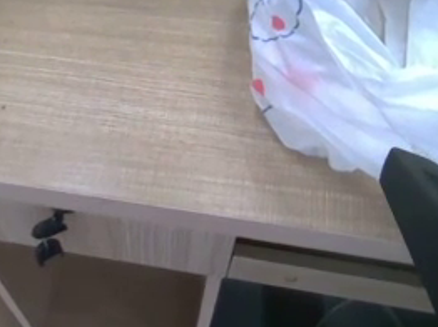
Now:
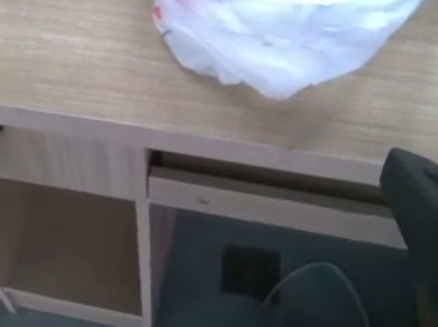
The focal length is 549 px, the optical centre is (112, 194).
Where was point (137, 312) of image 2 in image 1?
out of view
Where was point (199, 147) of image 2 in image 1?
[309, 241]
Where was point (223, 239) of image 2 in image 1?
hidden
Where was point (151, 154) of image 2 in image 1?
[239, 235]
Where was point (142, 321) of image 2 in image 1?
out of view
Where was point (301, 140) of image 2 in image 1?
hidden
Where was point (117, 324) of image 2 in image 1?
out of view
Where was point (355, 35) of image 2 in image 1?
out of view
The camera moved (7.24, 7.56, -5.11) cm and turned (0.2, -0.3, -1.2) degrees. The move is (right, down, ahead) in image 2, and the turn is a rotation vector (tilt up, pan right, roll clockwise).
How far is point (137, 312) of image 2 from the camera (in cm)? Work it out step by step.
In image 1: out of view, so can't triangulate
Estimated depth ≈ 97.9 cm
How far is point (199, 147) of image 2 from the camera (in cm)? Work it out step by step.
In image 1: (309, 241)
Lens distortion: small
Corrected for the turn = (309, 241) rotated by (-0.2, 0.3, 1.2) degrees = (311, 247)
Disparity in x = 311 − 199 = 112 px
Pixels from centre = 311 − 112 = 199 px
Depth = (focal length × move right − pixels from centre × move ahead) ÷ disparity = (549 × 7.24 − 199 × (-5.11)) ÷ 112 = (3974.76 − (-1016.89)) ÷ 112 = 4991.65 ÷ 112 = 44.6 cm
